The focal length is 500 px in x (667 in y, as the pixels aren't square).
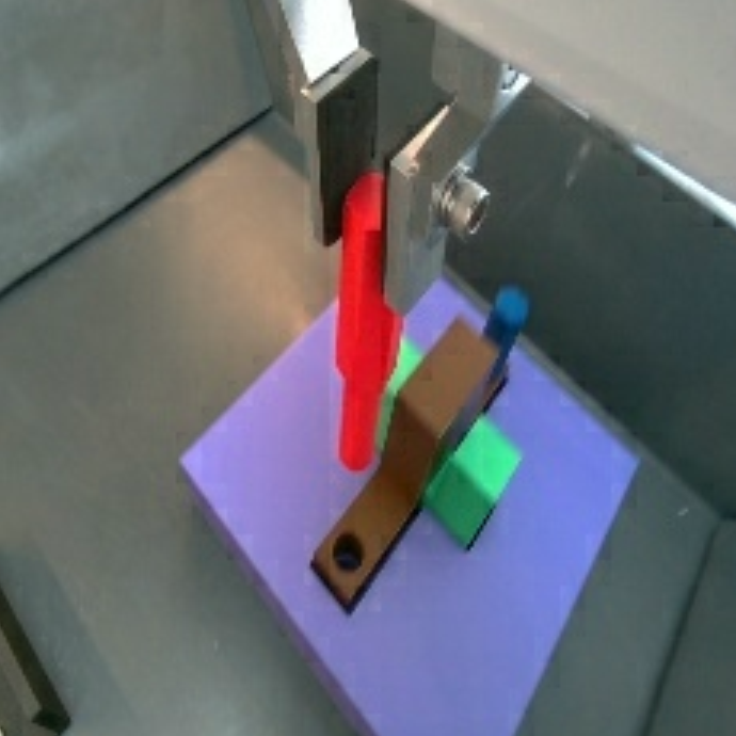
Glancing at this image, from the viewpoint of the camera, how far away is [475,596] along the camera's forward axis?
0.31 metres

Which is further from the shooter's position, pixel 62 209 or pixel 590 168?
pixel 62 209

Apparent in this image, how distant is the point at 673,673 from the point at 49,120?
60.2cm

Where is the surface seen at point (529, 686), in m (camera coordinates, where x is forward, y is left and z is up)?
(0.293, -0.093, -0.138)

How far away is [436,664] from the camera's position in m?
0.29

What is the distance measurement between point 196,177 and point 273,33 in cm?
15.2

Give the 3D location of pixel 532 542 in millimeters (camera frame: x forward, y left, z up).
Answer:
(332, -107, -85)

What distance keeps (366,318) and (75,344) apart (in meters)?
0.35

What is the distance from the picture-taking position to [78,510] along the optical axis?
1.156 feet

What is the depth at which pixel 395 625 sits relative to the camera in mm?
298

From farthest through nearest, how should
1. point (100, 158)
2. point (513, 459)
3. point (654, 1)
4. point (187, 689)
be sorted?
point (100, 158)
point (187, 689)
point (513, 459)
point (654, 1)

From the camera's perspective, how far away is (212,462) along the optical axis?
0.33 m

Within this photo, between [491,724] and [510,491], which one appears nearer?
[491,724]

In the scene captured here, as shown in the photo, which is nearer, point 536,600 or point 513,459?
point 513,459

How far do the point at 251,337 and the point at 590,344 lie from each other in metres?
0.30

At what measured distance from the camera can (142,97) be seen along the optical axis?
0.48 meters

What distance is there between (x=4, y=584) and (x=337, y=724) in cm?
23.4

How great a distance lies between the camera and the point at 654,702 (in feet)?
1.16

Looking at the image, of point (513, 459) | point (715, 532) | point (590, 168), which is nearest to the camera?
point (513, 459)

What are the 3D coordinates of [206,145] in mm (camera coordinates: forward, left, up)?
(522, 173, 179)

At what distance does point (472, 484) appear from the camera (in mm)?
287

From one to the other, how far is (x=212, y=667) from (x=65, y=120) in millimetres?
382

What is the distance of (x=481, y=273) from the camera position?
494 millimetres
